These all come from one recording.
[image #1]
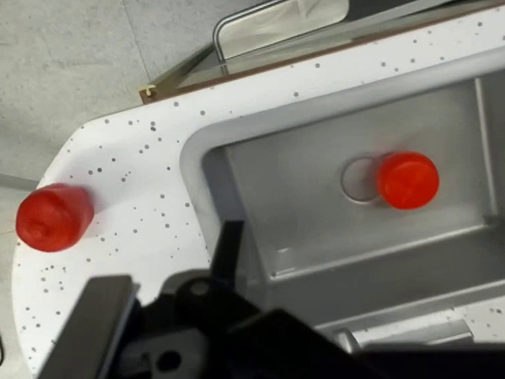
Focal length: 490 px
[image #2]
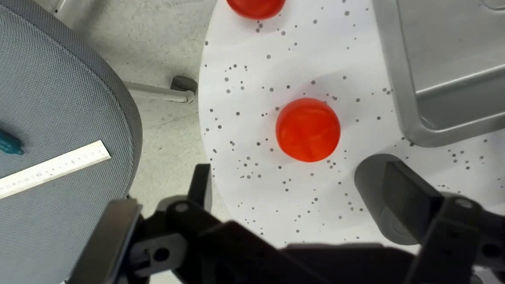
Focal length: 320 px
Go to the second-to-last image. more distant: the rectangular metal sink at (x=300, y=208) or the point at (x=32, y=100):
the point at (x=32, y=100)
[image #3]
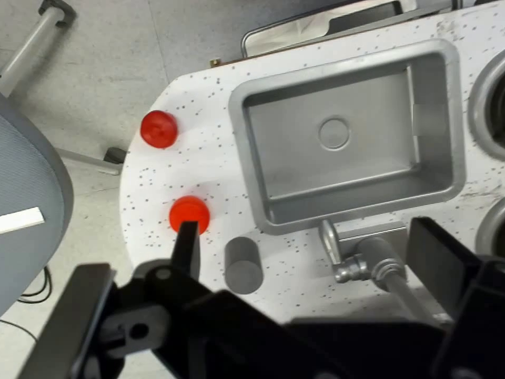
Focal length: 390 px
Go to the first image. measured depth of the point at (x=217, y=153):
380 millimetres
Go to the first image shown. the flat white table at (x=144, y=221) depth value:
357 millimetres
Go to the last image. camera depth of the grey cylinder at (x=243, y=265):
418 millimetres
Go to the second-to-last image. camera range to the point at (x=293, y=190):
286 millimetres
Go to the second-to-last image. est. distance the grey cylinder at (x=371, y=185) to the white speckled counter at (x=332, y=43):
112 millimetres
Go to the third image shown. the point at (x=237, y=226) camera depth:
470 millimetres
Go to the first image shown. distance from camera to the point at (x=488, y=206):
392 millimetres
